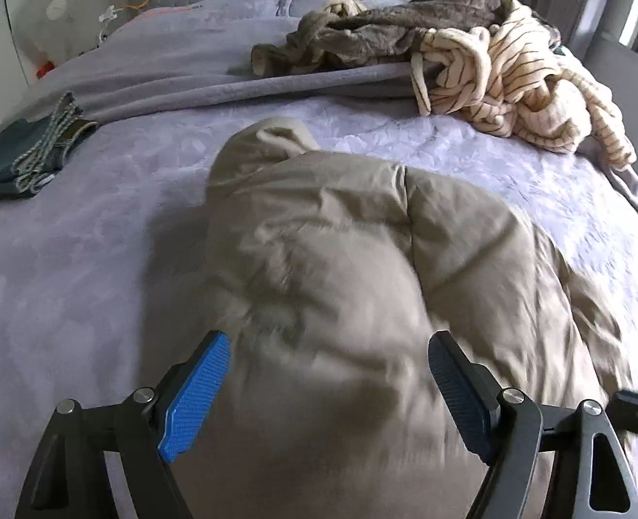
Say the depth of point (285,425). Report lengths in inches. 4in
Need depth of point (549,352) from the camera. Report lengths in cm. 11cm
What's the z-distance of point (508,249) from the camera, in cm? 13cm
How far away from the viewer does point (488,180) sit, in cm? 35cm
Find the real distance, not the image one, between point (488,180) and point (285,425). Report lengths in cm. 38cm
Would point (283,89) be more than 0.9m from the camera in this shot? nope
